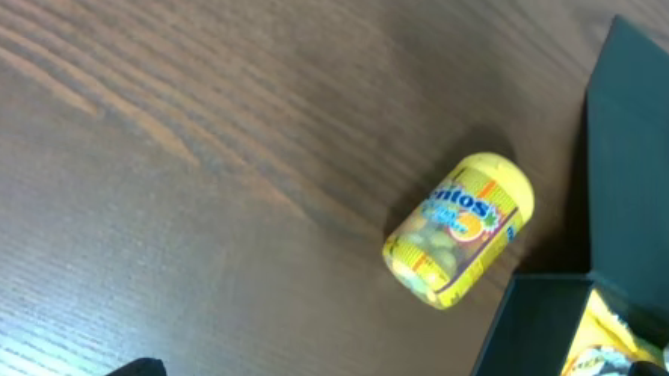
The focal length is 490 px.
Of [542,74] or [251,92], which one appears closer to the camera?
[251,92]

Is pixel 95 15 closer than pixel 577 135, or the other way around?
pixel 95 15

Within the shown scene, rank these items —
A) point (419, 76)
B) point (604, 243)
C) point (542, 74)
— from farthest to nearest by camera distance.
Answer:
point (542, 74)
point (419, 76)
point (604, 243)

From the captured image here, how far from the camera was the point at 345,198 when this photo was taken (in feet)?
1.058

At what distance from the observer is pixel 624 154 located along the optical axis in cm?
34.2

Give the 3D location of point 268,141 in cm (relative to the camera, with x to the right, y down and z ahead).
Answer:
(-4.1, -2.9, 31.8)

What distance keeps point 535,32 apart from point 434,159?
138 millimetres

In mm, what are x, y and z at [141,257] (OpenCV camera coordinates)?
(-110, 40, 293)

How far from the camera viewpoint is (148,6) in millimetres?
315

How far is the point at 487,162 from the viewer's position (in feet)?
0.966

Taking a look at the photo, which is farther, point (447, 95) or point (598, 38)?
point (598, 38)

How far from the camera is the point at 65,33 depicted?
303 millimetres

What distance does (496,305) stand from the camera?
334 mm

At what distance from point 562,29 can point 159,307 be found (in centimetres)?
35.5

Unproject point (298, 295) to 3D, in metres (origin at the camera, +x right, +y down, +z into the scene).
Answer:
(-0.022, 0.067, 0.307)

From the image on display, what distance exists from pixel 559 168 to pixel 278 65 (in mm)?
220

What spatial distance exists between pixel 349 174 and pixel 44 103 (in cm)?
17.8

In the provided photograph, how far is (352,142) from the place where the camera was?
0.329 meters

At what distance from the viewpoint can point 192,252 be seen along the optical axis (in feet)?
0.979

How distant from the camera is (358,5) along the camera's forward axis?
13.58 inches

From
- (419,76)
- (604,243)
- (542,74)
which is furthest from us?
(542,74)

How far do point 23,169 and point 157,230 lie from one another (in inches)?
2.99

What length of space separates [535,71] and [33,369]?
1.241 ft
